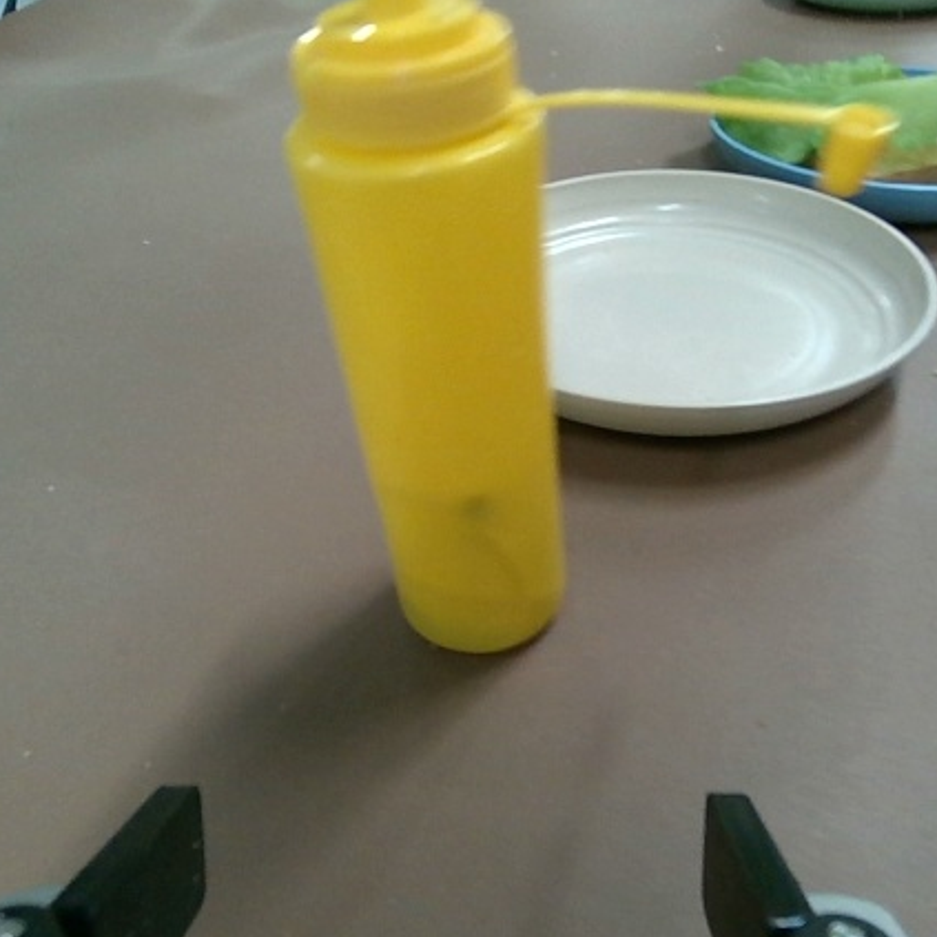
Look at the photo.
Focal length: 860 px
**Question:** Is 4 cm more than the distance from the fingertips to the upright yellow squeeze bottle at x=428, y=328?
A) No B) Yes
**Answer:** A

